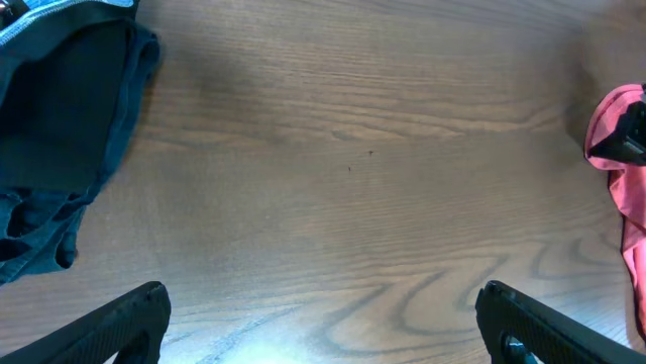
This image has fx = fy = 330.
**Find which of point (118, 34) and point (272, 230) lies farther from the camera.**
Point (272, 230)

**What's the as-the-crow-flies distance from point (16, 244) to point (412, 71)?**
471 millimetres

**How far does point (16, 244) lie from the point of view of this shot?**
250 millimetres

